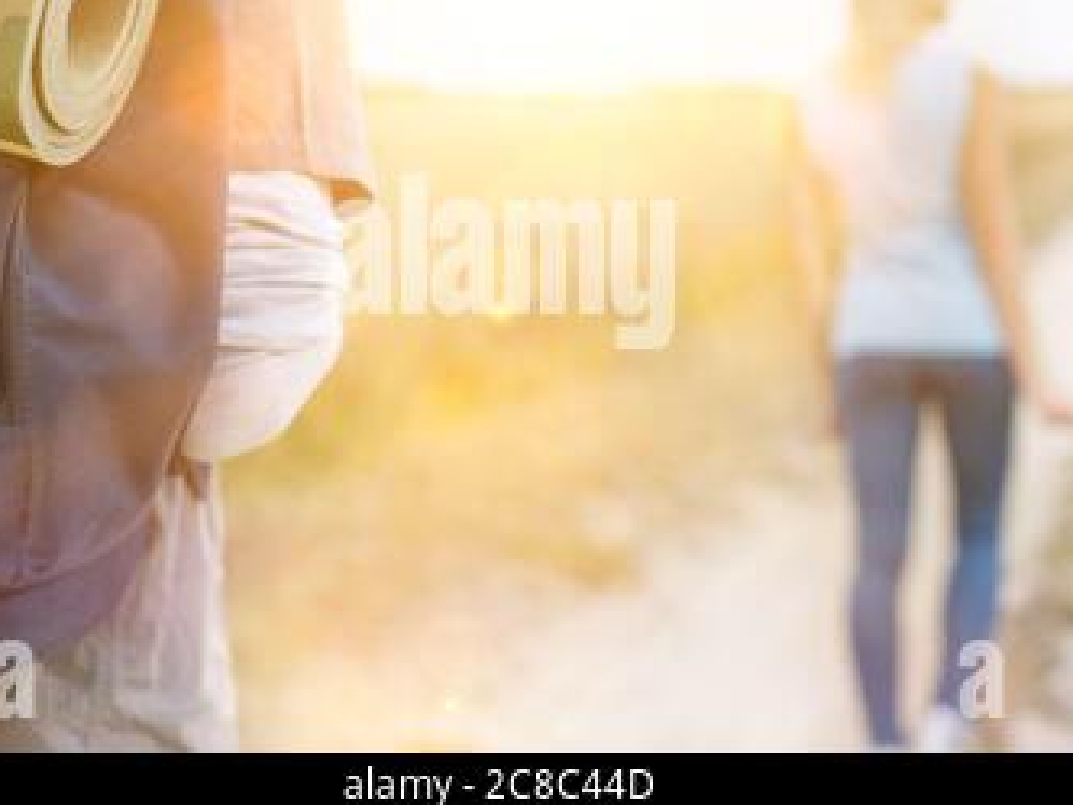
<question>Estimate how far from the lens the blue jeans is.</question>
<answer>4.89 m</answer>
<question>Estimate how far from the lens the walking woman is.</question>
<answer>4.79 m</answer>
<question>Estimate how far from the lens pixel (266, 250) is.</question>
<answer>3.63 m</answer>
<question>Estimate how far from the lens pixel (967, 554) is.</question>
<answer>4.84 m</answer>
